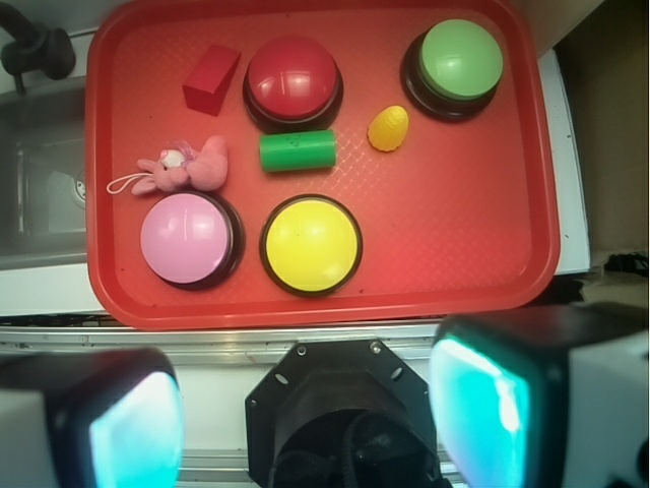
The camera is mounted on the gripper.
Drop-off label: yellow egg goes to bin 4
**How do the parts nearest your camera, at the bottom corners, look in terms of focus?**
Blurry and out of focus

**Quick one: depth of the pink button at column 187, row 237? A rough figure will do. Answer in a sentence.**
Seen from the camera, the pink button at column 187, row 237 lies at a depth of 254 millimeters.

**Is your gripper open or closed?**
Open

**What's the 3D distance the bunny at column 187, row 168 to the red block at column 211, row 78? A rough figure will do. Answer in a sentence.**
A straight line from the bunny at column 187, row 168 to the red block at column 211, row 78 would be 81 millimeters long.

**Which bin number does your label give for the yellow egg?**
The label says the yellow egg goes to bin 4.

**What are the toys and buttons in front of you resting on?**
Tray

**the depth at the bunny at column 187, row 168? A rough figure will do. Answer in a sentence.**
The distance between the camera and the bunny at column 187, row 168 comes out to 258 millimeters.

